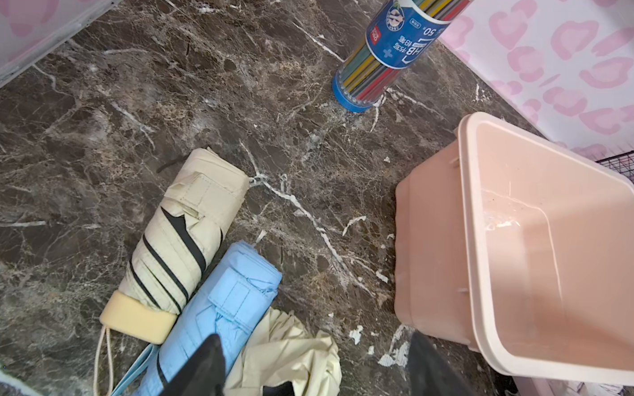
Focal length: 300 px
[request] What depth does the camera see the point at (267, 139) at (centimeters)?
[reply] 35.7 centimeters
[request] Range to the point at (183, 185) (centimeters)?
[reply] 26.4 centimeters
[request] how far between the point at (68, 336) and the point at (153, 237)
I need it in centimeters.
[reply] 9.9 centimeters
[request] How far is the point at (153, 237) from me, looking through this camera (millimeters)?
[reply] 251 millimeters
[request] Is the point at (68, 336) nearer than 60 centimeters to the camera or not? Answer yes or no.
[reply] Yes
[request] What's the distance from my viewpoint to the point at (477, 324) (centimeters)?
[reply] 23.2 centimeters
